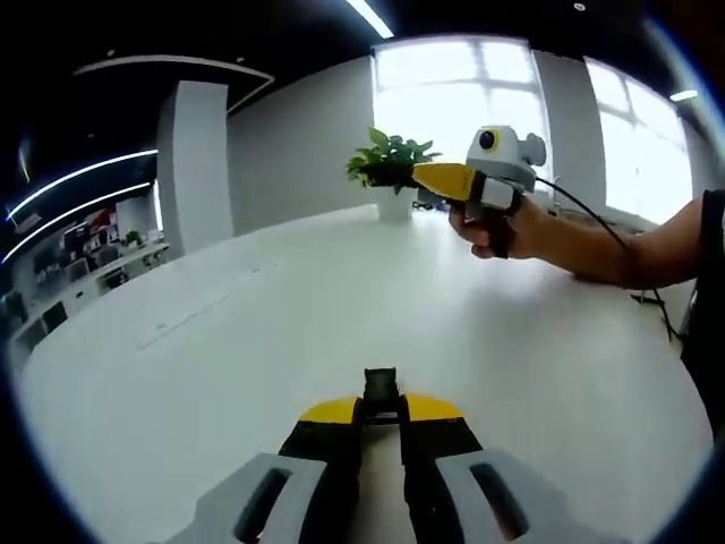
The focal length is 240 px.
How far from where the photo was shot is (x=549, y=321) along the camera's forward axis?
19.4 cm

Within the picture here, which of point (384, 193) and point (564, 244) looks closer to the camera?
point (564, 244)

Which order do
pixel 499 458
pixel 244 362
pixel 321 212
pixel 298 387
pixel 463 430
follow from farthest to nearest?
pixel 321 212, pixel 244 362, pixel 298 387, pixel 463 430, pixel 499 458

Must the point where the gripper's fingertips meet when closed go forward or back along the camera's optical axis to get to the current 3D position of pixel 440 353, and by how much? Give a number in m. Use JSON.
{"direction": "forward", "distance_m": 0.051}

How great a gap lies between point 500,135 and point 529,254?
0.471ft

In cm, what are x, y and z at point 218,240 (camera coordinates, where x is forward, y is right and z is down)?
(221.8, -172.0, -50.5)

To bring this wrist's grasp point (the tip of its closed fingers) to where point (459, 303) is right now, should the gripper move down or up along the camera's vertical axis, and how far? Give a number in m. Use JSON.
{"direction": "up", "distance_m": 0.033}

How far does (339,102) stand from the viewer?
2.039 m

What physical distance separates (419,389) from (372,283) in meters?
0.183

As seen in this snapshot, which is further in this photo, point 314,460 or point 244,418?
point 244,418

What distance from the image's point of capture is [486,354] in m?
0.167

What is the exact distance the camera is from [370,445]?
108 millimetres

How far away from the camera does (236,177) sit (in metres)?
2.823

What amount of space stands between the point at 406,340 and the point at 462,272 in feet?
0.593

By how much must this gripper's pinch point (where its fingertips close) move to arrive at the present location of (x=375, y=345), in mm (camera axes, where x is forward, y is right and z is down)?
(67, 4, -3)

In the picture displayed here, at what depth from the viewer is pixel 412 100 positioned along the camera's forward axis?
1890 millimetres

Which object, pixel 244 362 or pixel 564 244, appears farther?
pixel 564 244

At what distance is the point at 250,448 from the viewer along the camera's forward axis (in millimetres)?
101

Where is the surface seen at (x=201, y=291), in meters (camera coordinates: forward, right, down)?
(0.326, -0.288, 0.008)

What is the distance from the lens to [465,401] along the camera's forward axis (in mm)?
129

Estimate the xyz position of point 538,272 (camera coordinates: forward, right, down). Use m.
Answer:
(0.314, 0.258, -0.022)

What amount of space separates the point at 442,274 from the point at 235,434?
301 mm

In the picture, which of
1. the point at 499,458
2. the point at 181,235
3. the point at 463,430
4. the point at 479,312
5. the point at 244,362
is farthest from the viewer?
the point at 181,235

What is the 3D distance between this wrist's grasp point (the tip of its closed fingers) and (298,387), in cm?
5.9

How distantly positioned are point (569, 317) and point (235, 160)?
3865mm

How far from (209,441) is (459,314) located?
0.235 metres

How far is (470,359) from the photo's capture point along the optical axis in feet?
0.538
